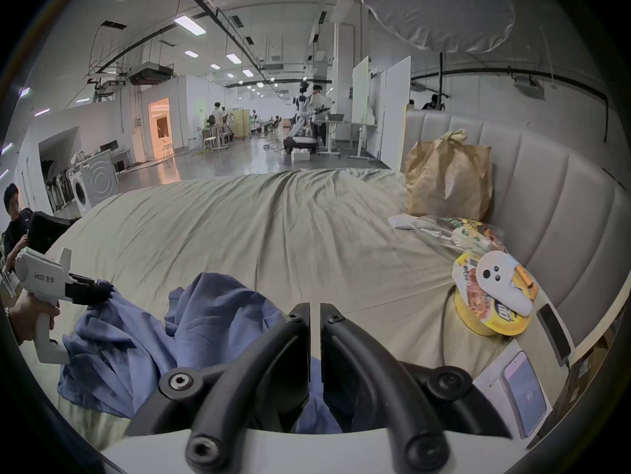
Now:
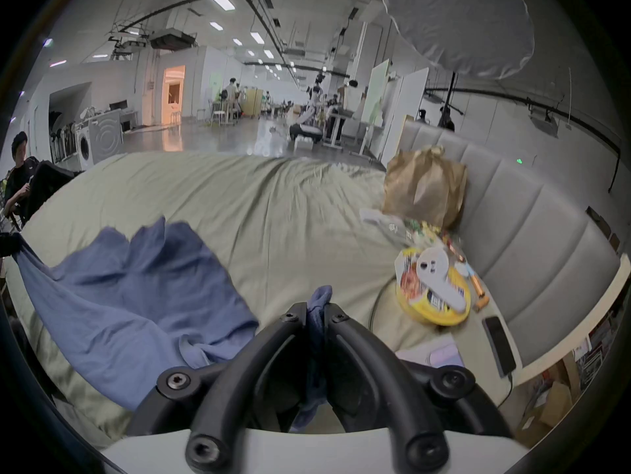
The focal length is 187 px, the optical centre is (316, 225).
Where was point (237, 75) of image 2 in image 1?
[221, 99]
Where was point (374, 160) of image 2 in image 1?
[373, 159]
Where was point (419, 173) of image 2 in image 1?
[444, 164]
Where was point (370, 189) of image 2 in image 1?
[389, 191]
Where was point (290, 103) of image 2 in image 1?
[278, 118]
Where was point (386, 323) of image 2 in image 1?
[457, 349]
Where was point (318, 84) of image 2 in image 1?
[303, 94]
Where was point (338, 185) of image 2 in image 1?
[354, 193]
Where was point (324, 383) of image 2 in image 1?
on the gripper
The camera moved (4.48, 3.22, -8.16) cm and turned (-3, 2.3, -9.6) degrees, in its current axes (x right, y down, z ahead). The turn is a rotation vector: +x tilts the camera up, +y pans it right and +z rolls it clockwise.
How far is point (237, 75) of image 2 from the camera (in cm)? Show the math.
Match in image 1: (221, 99)
Lens distortion: too large to triangulate
Depth by eye ≈ 482.4 cm
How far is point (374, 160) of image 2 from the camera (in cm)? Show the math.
Match in image 1: (373, 159)
Lens distortion: small
Without the rotation = (373, 159) rotated by (3, -2.3, 9.6) degrees = (377, 159)
Shift in x = 377 - 374 = 3 px, too small to triangulate
Depth by eye ≈ 343.6 cm
